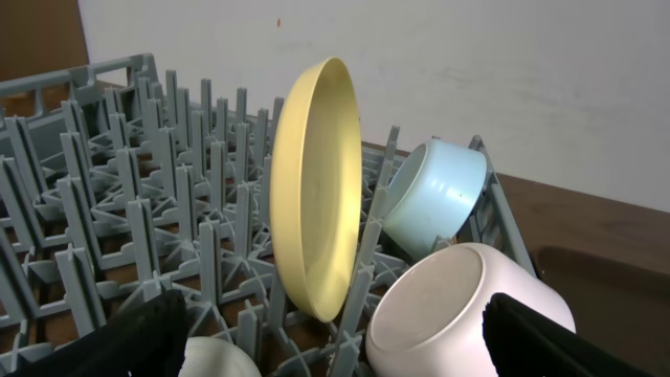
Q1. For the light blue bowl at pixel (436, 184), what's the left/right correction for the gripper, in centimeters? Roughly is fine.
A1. right: 8 centimeters

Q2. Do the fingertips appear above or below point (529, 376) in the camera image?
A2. above

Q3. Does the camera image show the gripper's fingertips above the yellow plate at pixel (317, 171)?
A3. no

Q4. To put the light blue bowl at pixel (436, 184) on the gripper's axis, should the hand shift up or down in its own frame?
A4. down

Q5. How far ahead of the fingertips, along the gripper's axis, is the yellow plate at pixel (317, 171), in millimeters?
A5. ~180 millimeters

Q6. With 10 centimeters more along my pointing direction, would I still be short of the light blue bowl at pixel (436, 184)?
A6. yes

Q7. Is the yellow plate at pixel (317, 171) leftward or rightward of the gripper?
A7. left

